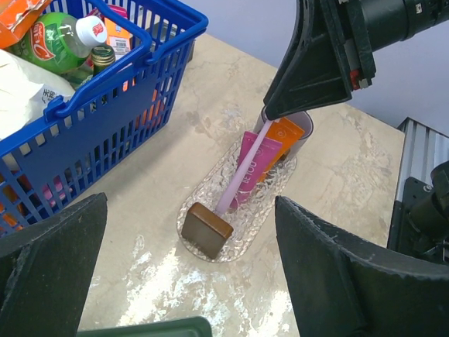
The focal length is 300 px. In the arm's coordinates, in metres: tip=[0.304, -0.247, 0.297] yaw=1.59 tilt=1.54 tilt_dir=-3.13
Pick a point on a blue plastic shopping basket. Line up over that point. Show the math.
Blue plastic shopping basket: pixel (59, 154)
Where the gripper would land: (163, 323)
Offset right in the image ≈ -0.131 m
Offset up in the image ≈ 0.135 m
Image right, in the arm's axes = (cos(yaw), sin(yaw)) = (cos(1.59), sin(1.59)) = (-0.019, 1.000)
Image up, in the arm's axes = (-sin(yaw), cos(yaw)) = (-1.000, -0.019)
Move = offset right * image right + offset up * image up = -0.131 * (-0.019, 1.000) + 0.135 * (-1.000, -0.019) = (-0.133, -0.134) m
Target = tip + move = (0.304, -0.247) + (-0.133, -0.134) = (0.171, -0.381) m
Length of the move = sqrt((-0.133)^2 + (-0.134)^2) = 0.189 m
Lined up before the move (within 0.02 m)? 0.189 >= 0.02, so no
